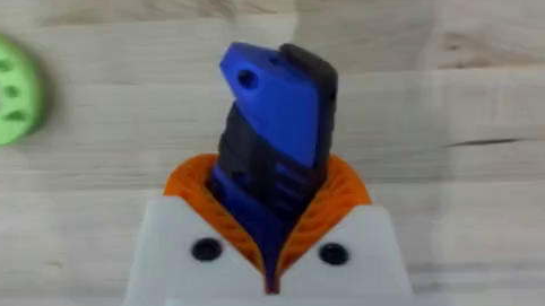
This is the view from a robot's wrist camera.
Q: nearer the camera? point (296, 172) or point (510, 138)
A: point (296, 172)
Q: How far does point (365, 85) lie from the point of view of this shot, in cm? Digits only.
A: 31.5
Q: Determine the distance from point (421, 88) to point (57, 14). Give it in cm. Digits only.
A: 27.7
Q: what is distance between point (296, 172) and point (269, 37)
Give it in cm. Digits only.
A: 17.3
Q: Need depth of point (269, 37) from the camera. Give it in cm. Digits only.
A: 30.2
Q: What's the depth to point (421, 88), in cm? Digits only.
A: 31.5
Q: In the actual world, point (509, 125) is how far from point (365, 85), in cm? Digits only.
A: 11.7
